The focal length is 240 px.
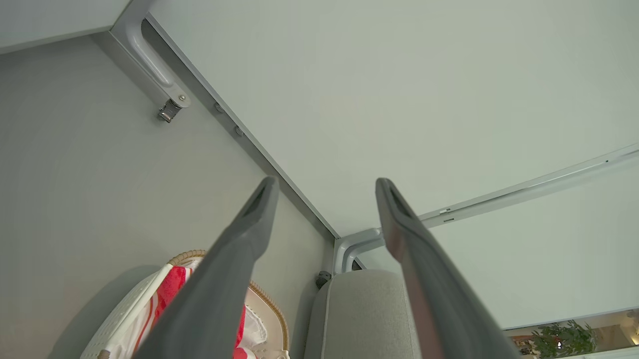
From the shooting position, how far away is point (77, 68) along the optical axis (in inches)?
19.37

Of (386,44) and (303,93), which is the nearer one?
(386,44)

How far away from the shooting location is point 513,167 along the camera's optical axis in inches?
28.56

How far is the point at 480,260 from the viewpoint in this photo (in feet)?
3.264

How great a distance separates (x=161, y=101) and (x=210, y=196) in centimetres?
28.3

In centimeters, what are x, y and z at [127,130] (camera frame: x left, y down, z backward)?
(44.5, -13.5, -54.1)

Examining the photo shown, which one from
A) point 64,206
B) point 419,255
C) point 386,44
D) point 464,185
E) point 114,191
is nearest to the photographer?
point 419,255

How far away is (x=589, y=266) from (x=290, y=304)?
1.219m

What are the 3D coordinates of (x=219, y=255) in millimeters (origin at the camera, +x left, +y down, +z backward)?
(31, 21, -74)

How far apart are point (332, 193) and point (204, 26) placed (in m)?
0.627

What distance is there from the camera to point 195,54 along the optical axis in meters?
0.665

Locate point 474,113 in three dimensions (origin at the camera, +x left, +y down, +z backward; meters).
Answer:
(-0.417, -0.204, -0.647)

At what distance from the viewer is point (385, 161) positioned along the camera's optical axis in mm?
784

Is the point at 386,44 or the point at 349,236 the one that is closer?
the point at 386,44

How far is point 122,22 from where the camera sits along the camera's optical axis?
50.2 centimetres

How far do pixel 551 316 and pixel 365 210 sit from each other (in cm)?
119.2

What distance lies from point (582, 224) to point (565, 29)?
2.307 feet

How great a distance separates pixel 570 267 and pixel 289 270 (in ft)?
3.783

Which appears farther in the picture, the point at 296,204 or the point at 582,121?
the point at 296,204

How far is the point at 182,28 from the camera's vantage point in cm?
62.7

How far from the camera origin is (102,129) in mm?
494

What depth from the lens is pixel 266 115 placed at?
2.446ft

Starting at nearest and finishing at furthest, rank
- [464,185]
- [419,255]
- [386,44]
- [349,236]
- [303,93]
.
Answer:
[419,255] < [386,44] < [303,93] < [464,185] < [349,236]
